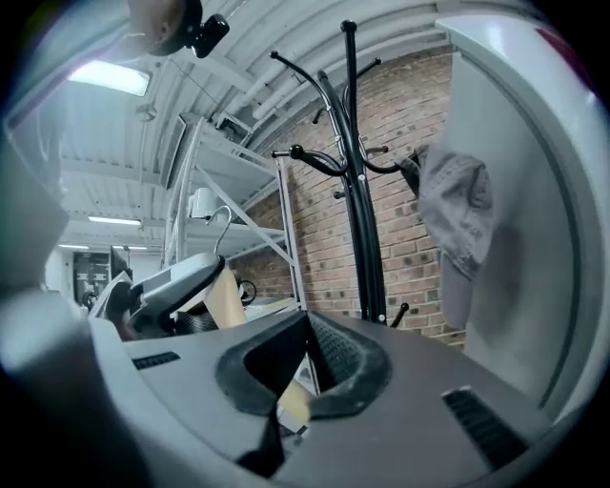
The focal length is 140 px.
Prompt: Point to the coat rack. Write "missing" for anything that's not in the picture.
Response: [358, 190]

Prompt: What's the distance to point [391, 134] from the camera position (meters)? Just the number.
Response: 0.627

